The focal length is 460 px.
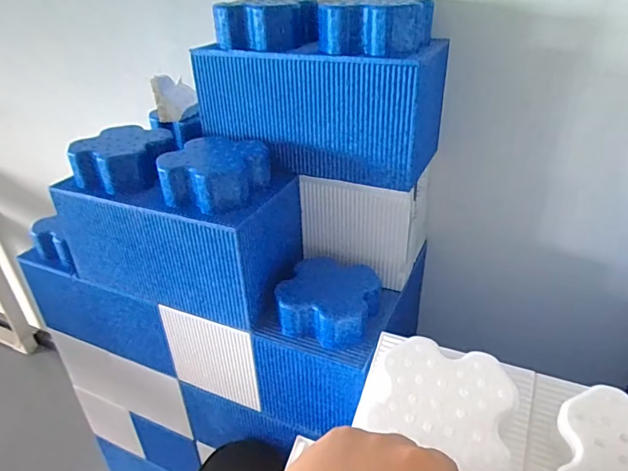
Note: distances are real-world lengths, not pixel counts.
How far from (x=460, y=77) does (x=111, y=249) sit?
1.711 feet

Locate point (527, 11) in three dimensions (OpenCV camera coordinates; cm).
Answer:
(25.0, -26.2, 54.0)

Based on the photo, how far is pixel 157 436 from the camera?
2.985ft

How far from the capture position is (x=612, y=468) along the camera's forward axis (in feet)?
1.11

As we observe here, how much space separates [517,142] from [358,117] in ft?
0.78

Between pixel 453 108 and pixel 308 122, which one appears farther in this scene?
pixel 453 108

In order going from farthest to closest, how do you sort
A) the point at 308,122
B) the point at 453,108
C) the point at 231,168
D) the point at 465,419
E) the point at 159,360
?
the point at 159,360 > the point at 453,108 > the point at 308,122 > the point at 231,168 > the point at 465,419

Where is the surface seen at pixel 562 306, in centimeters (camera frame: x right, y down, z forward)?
(37.1, 10.6, 68.7)

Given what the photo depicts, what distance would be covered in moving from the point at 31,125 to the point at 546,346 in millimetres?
1462

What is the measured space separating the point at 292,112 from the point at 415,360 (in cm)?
33.5

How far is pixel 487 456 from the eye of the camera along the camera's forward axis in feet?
1.18

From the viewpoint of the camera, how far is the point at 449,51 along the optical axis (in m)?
0.59

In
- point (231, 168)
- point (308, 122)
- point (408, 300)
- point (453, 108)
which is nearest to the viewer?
point (231, 168)

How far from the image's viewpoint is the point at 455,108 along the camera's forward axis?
63.2 cm

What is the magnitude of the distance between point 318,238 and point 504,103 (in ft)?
1.00

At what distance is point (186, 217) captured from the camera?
529mm

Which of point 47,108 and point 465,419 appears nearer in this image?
point 465,419

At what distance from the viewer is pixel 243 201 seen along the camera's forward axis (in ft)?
1.75

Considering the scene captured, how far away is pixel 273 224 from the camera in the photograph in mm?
573

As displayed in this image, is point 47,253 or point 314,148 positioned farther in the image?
point 47,253

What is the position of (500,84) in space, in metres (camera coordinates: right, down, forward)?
(0.241, -0.196, 0.596)

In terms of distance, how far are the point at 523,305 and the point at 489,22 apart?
0.42 metres

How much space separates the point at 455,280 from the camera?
760 mm
